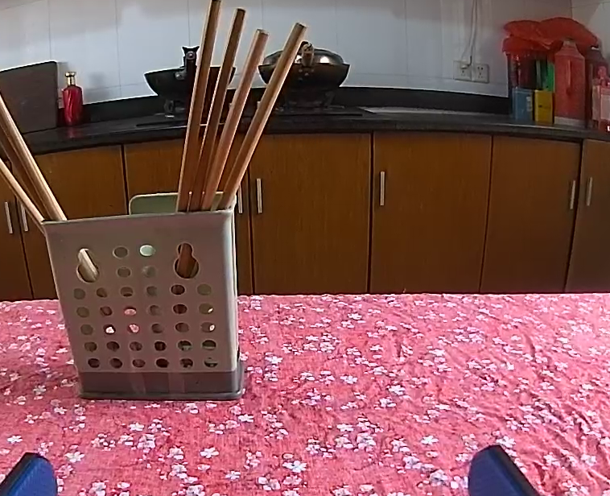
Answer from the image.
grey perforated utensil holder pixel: x=154, y=312
